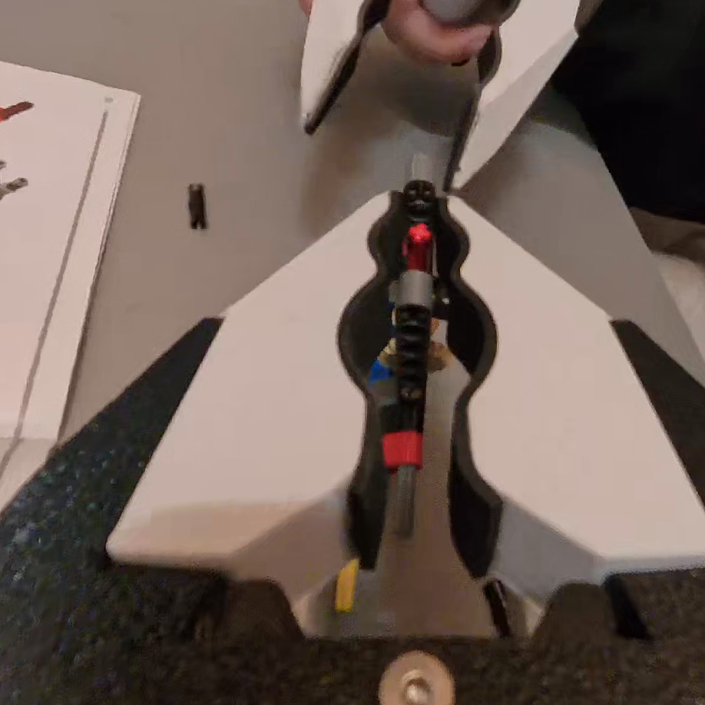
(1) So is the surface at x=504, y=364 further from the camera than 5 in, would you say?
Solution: no
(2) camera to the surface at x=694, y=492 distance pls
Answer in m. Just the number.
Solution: 0.069
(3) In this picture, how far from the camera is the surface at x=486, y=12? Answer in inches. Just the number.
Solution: 8.6
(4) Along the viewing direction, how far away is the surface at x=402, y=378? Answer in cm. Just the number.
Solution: 13.1
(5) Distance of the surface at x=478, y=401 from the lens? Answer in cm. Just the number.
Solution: 8.2
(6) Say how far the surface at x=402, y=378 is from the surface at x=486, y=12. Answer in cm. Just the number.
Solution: 16.7
